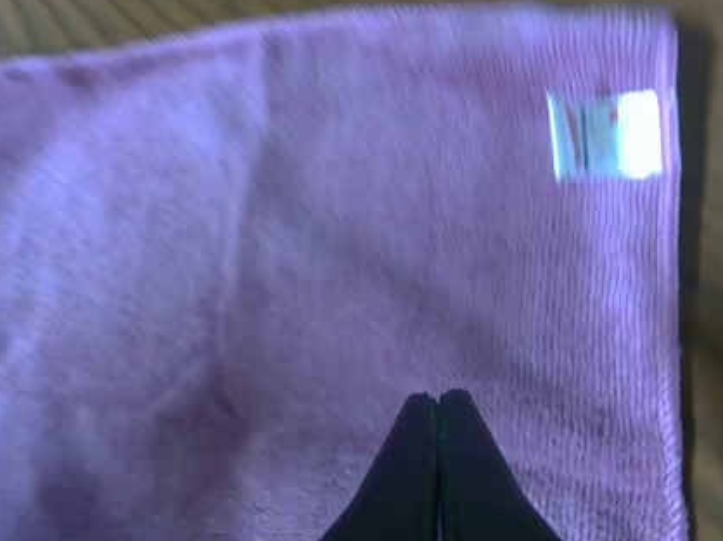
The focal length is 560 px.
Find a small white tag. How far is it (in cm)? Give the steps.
Position in the image: (606, 135)
Edges: (551, 138), (659, 134)
Apparent span = sqrt((659 - 551)^2 + (138 - 134)^2) = 108 px
Actual span: about 3.0 cm
Distance = focal length * actual span / apparent span = 560 * 3.0 / 108 = 15.6 cm
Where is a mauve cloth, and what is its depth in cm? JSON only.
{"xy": [256, 237], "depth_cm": 20.0}
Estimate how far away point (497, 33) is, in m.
0.180
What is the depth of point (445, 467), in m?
0.070
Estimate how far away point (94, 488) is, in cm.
20.6
